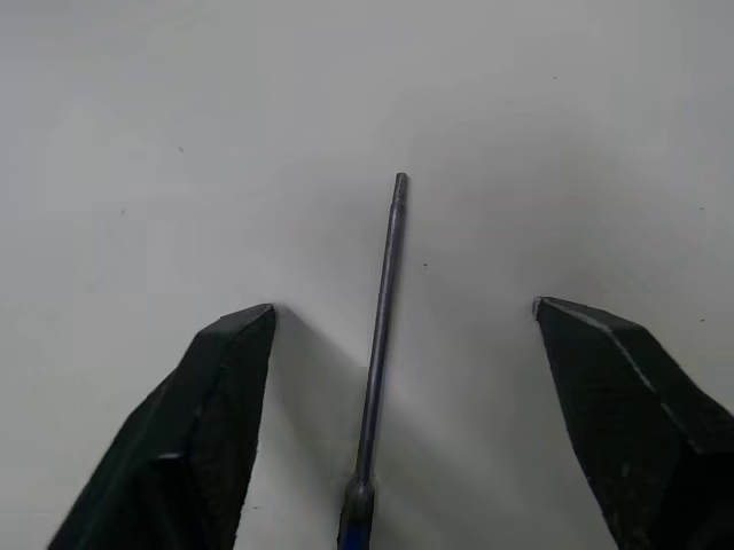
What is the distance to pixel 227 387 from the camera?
0.070 meters

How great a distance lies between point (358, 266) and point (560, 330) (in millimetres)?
50

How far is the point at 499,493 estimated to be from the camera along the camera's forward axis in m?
0.104

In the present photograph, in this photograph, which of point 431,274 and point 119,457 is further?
point 431,274

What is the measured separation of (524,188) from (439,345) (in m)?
0.047

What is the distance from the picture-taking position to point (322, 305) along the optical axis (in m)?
0.114

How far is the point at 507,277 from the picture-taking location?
0.114m

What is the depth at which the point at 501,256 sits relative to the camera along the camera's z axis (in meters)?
0.115

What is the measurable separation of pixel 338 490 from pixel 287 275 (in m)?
0.053

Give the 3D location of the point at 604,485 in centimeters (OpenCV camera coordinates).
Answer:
(3.9, 3.4, 7.3)

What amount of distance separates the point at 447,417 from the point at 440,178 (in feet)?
0.199

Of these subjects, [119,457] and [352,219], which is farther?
[352,219]

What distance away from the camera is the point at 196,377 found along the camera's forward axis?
0.220ft

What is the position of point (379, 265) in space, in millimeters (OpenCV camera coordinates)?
(4, -2, 115)

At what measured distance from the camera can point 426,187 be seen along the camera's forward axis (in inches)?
4.67

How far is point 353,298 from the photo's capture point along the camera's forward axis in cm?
11.4

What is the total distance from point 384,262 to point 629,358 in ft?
0.195

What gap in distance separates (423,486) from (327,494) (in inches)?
0.89

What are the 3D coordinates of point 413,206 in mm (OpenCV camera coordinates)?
(13, -17, 118)

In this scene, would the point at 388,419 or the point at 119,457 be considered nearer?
the point at 119,457

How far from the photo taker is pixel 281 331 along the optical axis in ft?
0.372
